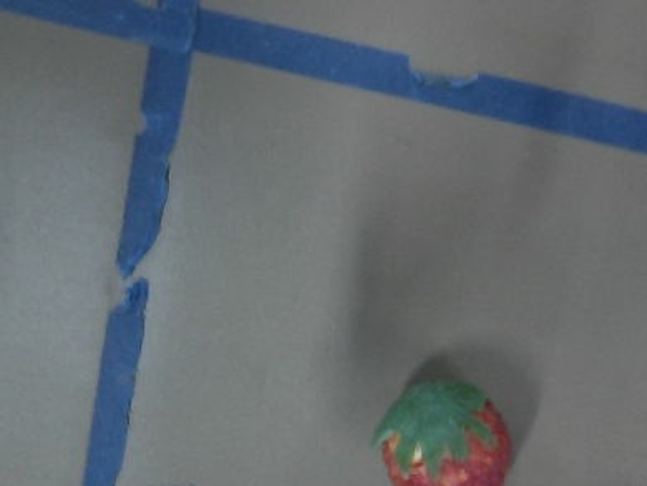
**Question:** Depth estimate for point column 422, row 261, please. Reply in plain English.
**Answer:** Depth: 191 mm.

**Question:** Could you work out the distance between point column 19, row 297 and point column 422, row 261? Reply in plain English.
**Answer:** approx 103 mm

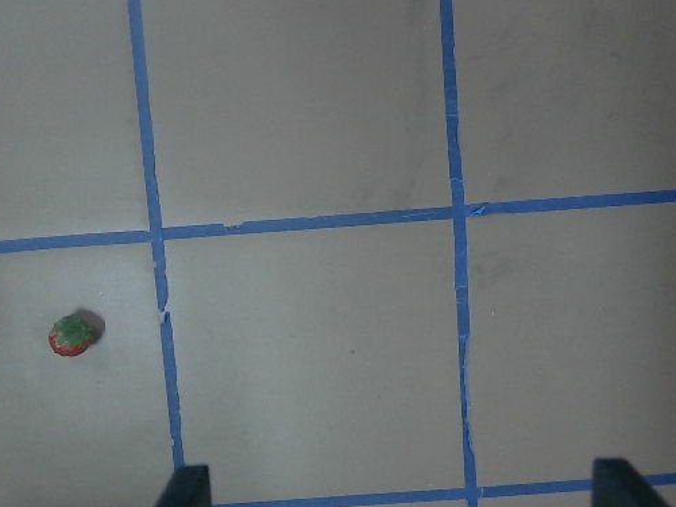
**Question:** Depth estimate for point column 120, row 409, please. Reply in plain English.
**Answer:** Depth: 523 mm.

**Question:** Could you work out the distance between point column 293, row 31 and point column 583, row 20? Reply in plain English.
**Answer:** approx 225 mm

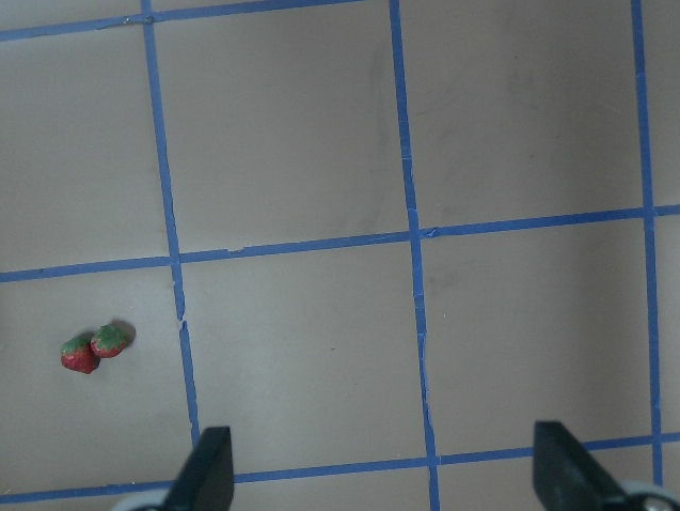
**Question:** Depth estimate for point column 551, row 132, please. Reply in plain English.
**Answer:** Depth: 490 mm.

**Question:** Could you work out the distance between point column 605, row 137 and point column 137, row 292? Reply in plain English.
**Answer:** approx 495 mm

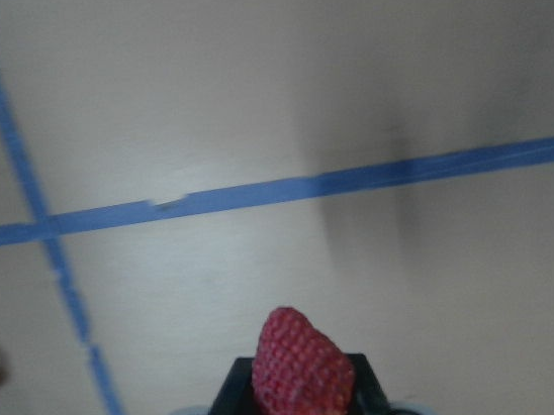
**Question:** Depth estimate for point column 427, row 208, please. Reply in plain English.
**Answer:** Depth: 194 mm.

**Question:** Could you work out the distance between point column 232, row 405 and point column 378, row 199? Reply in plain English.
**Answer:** approx 106 mm

